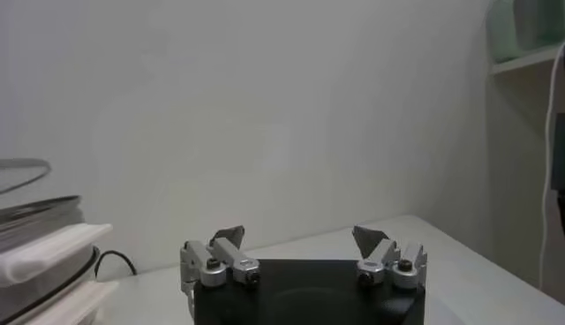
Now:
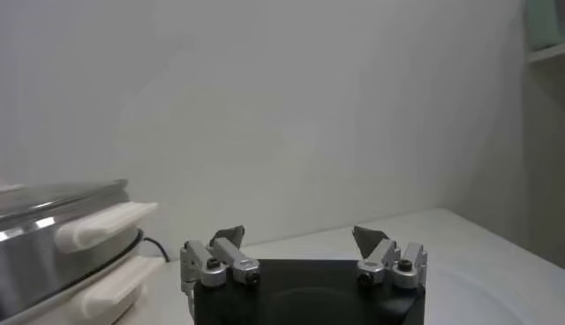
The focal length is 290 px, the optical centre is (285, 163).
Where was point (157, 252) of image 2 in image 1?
[123, 266]
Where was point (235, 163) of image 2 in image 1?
[205, 172]
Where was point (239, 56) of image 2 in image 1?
[209, 61]
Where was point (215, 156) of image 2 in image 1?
[185, 165]
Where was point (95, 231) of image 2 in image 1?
[31, 264]
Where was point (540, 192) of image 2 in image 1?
[504, 198]
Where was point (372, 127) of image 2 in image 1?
[344, 135]
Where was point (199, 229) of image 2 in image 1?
[169, 239]
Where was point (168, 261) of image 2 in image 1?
[135, 275]
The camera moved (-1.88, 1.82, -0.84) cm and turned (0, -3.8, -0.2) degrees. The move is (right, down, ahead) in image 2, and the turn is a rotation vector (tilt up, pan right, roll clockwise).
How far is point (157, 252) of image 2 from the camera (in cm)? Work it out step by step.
Same point in image 1: (123, 266)
Lens distortion: small
With the camera's turn undone = (123, 266) rotated by (0, 3.8, 0.2) degrees = (147, 262)
Disparity in x = 147 - 157 = -10 px
Pixels from centre = 147 - 285 = -138 px
Depth = (focal length × move right - pixels from centre × move ahead) / disparity = (290 × (-1.88) - (-138) × (-0.84)) / (-10) = (-545.2 - 115.92) / (-10) = -661.12 / (-10) = 66.1 cm
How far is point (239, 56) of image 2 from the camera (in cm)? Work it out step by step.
Same point in image 1: (209, 61)
Lens distortion: small
With the camera's turn undone = (209, 61) rotated by (0, 3.8, 0.2) degrees = (230, 62)
Disparity in x = 230 - 239 = -9 px, too small to triangulate
Depth by eye ≈ 59.7 cm
